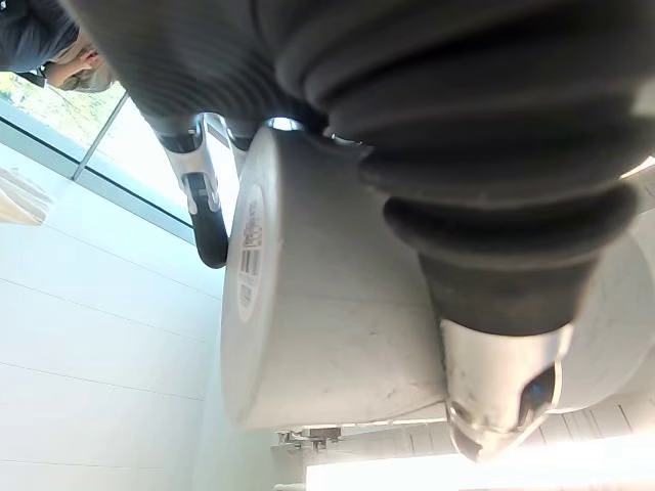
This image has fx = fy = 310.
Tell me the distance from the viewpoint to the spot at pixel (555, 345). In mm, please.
71 mm

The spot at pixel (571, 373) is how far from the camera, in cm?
9.8 cm

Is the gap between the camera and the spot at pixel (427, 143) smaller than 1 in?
no

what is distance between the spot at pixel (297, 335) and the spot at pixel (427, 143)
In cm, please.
5.0 cm

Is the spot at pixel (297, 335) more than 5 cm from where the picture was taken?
yes

